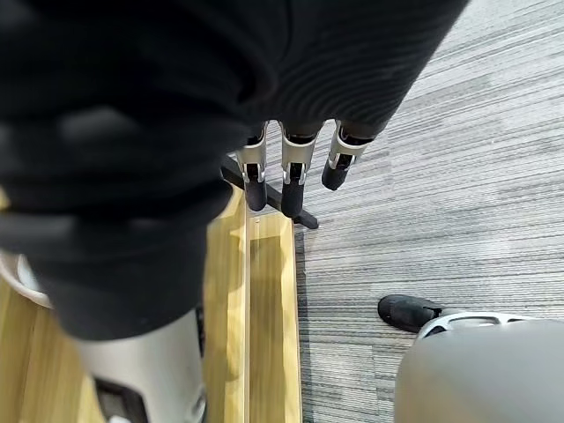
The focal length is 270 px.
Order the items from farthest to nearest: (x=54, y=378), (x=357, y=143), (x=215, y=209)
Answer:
(x=54, y=378) > (x=357, y=143) > (x=215, y=209)

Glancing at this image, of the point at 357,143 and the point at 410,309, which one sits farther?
the point at 410,309

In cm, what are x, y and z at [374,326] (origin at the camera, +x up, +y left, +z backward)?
(-20.8, -19.9, -52.7)

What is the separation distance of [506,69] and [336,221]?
45.2 cm

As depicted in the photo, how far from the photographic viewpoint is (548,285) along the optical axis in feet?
1.36

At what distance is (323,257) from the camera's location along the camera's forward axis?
61.0 cm

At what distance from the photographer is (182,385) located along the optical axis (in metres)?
0.06

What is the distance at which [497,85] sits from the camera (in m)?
0.52

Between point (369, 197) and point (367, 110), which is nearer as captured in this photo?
point (367, 110)

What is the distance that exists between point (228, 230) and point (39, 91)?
375 millimetres

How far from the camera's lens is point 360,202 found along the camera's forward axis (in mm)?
595

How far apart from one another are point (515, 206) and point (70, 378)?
2.284 feet

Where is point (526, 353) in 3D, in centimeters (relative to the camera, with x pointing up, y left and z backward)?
(-6.0, -11.5, -11.7)

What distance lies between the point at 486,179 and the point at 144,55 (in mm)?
619

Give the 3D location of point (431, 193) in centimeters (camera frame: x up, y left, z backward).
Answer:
(5.8, -31.5, -52.9)

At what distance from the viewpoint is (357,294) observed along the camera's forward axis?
555mm

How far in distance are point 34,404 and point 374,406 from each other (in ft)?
1.72

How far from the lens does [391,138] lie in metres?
0.59

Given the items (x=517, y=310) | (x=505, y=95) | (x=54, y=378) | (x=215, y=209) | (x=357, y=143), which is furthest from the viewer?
(x=505, y=95)

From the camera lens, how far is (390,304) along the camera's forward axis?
50.9 cm

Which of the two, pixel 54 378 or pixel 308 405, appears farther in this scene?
pixel 308 405

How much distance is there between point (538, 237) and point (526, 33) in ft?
1.36

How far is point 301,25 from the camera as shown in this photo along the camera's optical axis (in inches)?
1.84
